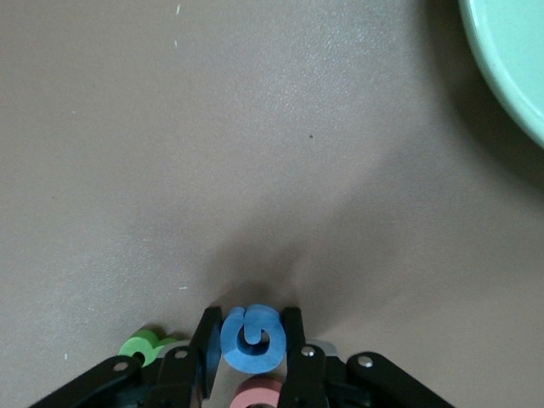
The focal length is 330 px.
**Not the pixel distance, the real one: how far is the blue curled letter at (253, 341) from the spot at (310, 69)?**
Around 12.2 centimeters

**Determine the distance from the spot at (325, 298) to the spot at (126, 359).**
Around 8.7 centimeters

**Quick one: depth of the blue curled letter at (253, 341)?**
Around 14.4 centimeters

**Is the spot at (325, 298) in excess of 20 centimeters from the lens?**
No

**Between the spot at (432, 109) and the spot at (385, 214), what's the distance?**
Around 5.0 centimeters

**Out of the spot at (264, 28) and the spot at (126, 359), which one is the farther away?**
The spot at (264, 28)

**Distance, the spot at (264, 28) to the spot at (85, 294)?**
Around 15.0 centimeters

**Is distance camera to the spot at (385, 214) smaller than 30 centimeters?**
Yes

